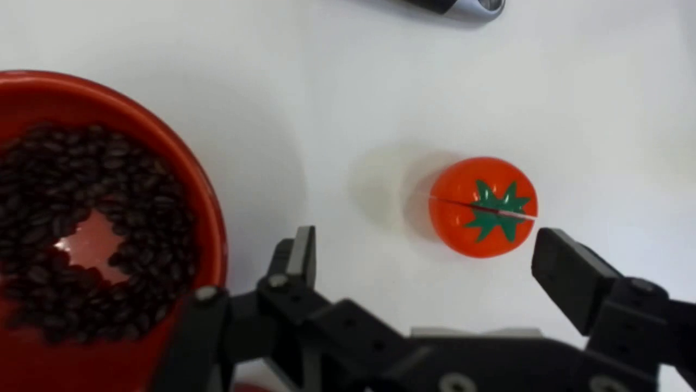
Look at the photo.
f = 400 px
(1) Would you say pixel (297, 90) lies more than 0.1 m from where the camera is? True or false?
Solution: true
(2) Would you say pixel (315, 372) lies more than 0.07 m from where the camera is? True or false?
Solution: true
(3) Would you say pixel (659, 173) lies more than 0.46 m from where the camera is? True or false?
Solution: false
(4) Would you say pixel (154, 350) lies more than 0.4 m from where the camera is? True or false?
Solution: false
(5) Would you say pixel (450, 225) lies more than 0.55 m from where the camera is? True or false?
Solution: false
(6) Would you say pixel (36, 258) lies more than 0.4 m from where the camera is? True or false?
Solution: false
